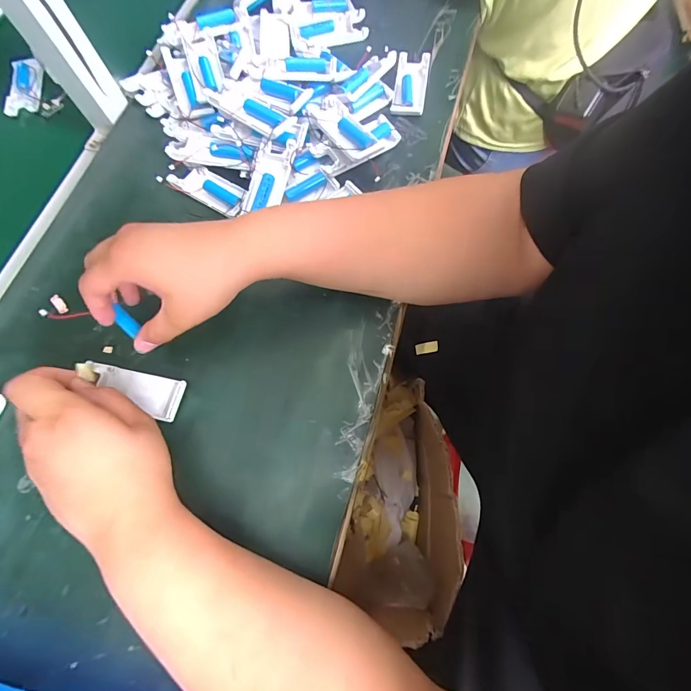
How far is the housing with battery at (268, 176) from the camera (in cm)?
40.5
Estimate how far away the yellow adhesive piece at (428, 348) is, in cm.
54.4
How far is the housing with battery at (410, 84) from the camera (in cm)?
45.2
